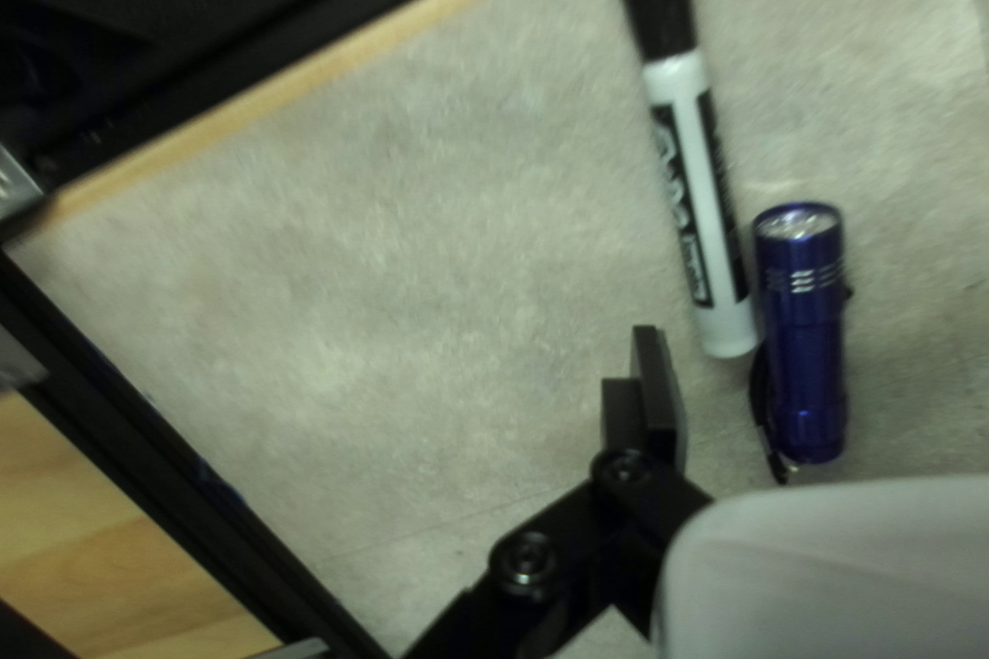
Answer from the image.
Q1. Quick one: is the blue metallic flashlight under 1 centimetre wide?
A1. no

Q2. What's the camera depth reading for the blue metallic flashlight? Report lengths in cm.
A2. about 18.4 centimetres

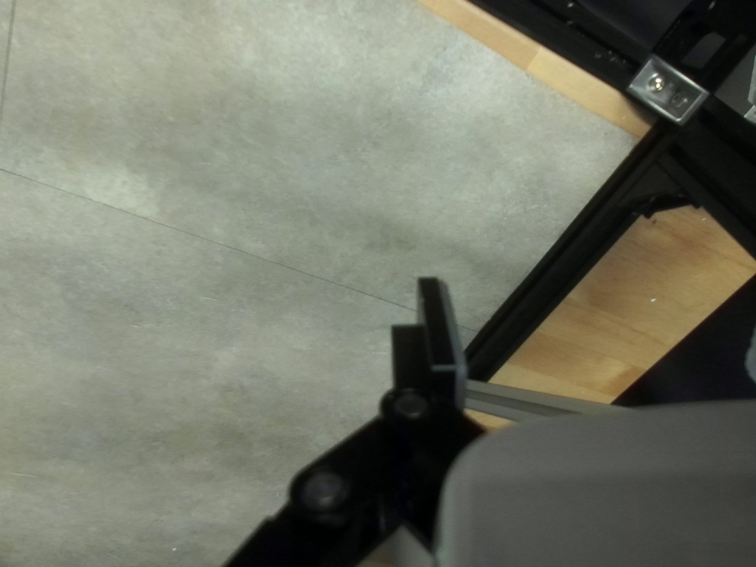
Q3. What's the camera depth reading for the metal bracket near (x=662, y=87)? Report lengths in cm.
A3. about 29.2 centimetres

